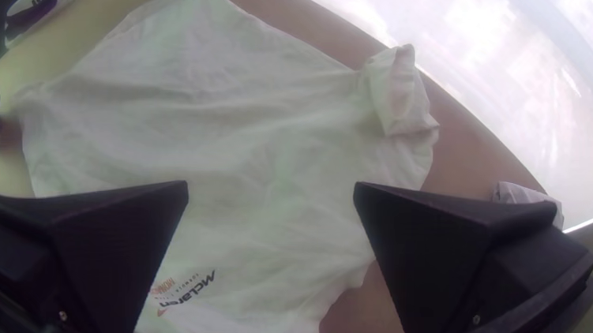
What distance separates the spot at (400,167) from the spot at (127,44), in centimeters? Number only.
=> 48.3
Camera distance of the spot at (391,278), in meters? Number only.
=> 0.087
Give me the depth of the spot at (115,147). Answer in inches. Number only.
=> 12.0
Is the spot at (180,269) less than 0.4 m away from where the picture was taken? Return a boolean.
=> True
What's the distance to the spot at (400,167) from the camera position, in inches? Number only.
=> 13.5
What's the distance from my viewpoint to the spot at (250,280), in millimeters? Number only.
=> 269
